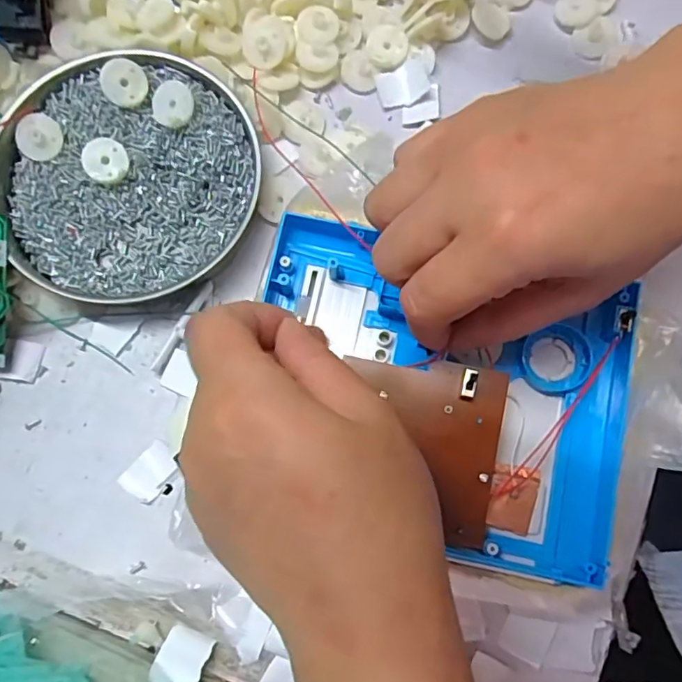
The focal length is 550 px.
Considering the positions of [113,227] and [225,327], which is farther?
[113,227]

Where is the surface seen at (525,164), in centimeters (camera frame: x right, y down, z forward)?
(5.6, -5.4, 17.0)

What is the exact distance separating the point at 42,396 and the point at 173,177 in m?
0.133

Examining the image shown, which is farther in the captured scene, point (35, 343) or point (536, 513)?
point (35, 343)

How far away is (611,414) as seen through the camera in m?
0.242

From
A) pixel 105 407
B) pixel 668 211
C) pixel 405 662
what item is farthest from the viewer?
pixel 105 407

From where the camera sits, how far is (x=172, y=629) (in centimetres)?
25.3

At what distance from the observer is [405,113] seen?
12.34 inches

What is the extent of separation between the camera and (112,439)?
0.910ft

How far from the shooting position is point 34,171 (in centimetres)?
29.7

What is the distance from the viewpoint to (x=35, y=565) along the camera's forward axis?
0.867 ft

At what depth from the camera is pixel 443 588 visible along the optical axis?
155mm

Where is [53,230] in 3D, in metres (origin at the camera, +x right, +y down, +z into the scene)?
(-0.150, -0.058, 0.294)

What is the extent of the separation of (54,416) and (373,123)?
232 millimetres

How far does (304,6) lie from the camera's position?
0.314 meters

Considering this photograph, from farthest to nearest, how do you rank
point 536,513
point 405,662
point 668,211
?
point 536,513
point 668,211
point 405,662

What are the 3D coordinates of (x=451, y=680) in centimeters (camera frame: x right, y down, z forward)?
(3.0, 9.0, 14.4)

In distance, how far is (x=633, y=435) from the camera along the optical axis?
0.817 feet

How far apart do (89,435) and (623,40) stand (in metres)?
0.363

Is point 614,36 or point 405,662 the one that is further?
point 614,36

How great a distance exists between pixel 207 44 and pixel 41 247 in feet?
0.463

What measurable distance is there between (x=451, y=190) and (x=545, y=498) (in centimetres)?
14.1

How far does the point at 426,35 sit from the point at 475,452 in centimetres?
23.4
